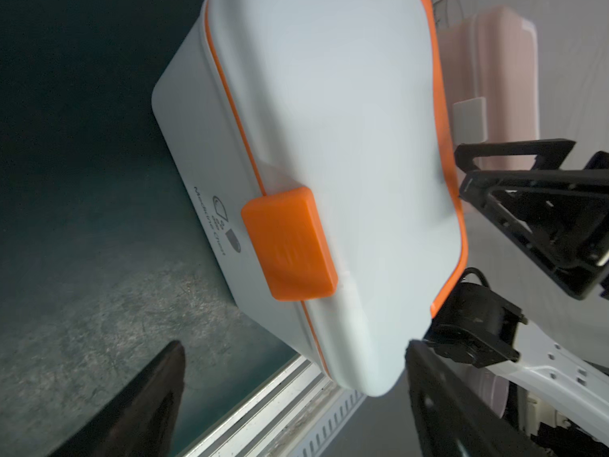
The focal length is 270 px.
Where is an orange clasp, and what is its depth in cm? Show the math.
Pixel: (289, 242)
Opposite edges: (274, 194), (305, 300)
Span in the image = √((305 - 274)² + (300 - 194)²) = 110 px
Actual span ≈ 5.1 cm
Depth = focal length · actual span / span in the image = 270 · 5.1 / 110 = 12.5 cm
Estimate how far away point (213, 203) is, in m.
0.186
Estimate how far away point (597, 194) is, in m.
0.138
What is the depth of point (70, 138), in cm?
18.2
